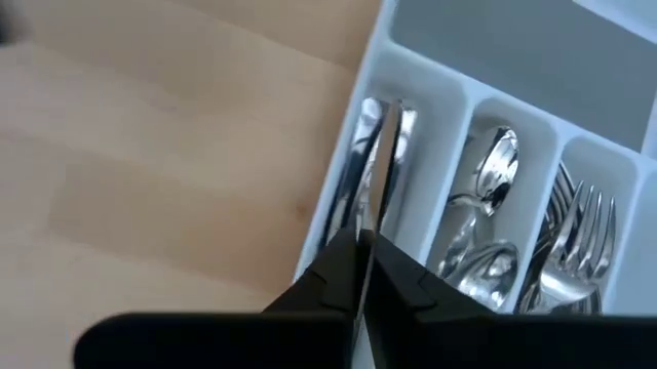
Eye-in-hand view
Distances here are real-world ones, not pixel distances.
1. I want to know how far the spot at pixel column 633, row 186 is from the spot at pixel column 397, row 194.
146 mm.
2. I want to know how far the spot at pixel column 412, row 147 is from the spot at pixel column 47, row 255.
205 mm.
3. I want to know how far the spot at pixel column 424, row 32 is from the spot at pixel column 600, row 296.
193 mm.
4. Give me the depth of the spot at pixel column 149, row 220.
184 mm.
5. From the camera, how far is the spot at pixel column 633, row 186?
200 mm.
